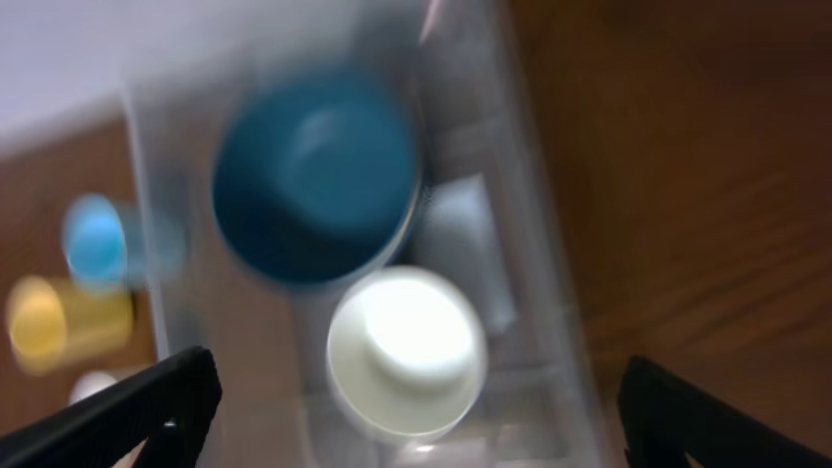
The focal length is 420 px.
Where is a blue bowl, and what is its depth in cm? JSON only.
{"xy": [319, 169], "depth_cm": 36.4}
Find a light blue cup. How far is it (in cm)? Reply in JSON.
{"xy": [102, 241], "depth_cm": 40.1}
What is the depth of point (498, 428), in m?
0.35
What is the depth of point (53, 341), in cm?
42.4
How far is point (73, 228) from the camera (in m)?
0.40
